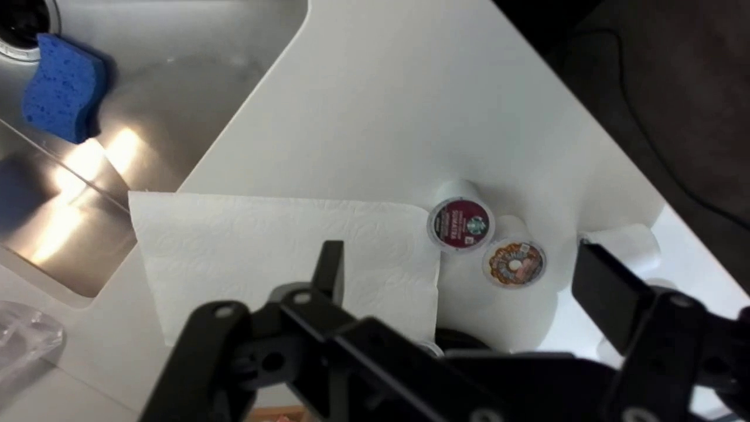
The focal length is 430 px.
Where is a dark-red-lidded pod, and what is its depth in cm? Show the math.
Pixel: (461, 224)
Edge pixels: (461, 180), (461, 252)
Size in pixels = 252 - 180 = 72 px
Physical size ≈ 5.7 cm
Depth = focal length × physical size / size in pixels = 430 × 5.7 / 72 = 34.0 cm
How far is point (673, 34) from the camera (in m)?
1.001
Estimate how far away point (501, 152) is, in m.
0.333
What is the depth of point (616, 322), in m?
0.133
